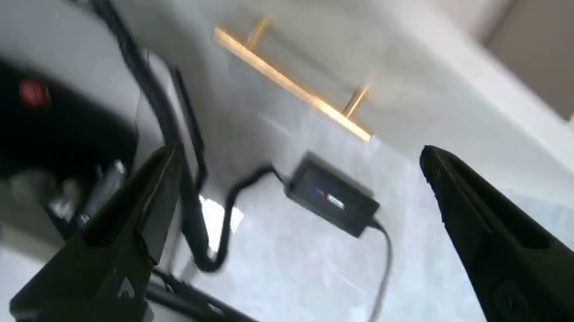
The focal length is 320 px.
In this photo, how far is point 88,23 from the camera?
0.41 m

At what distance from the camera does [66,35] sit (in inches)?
16.23

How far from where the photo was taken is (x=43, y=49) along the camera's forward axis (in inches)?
16.24

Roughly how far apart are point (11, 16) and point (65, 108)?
5.05 inches

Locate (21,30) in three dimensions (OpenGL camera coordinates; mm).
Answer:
(-349, 172, -405)

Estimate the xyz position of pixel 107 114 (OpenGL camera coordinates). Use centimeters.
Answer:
(-25.4, 6.5, -43.8)

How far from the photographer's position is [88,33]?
41.5 centimetres

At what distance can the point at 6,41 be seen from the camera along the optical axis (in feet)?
1.33

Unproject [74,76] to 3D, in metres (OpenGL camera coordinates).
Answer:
(-0.291, 0.116, -0.424)

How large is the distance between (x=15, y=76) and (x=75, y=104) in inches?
3.15

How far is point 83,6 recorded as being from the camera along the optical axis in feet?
1.34

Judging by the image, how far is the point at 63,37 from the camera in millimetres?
412

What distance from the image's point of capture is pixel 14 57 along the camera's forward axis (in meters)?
0.41

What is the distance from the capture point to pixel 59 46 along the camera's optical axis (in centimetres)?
41.4
